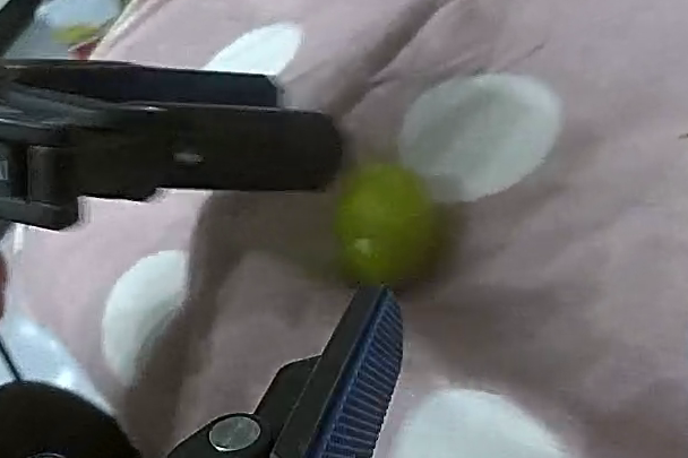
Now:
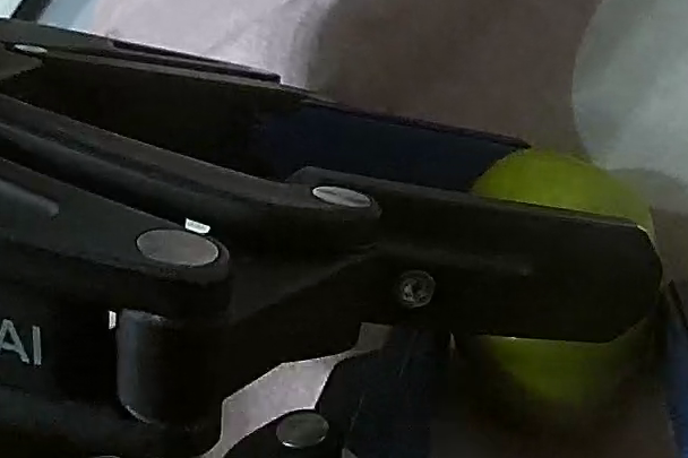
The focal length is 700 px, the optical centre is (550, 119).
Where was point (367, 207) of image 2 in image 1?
moved
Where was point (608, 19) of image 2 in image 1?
[417, 113]
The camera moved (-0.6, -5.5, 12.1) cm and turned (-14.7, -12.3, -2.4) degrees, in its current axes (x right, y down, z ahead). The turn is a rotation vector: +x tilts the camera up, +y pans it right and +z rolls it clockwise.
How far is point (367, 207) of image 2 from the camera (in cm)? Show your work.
Same point in image 1: it moved, so can't triangulate
Depth by eye ≈ 7.8 cm
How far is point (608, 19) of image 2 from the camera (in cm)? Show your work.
Same point in image 1: (417, 113)
Lens distortion: small
Corrected for the turn = (417, 113) rotated by (14.7, 12.3, 2.4) degrees = (572, -73)
Shift in y = -73 - 19 = -92 px
Pixels from centre = -73 - 119 = -192 px
Depth = (focal length · move down - pixels from centre · move ahead) / shift = (700 · (-5.5) - (-192) · 12.1) / (-92) = (-3850 - (-2323.2)) / (-92) = -1526.8 / (-92) = 16.6 cm
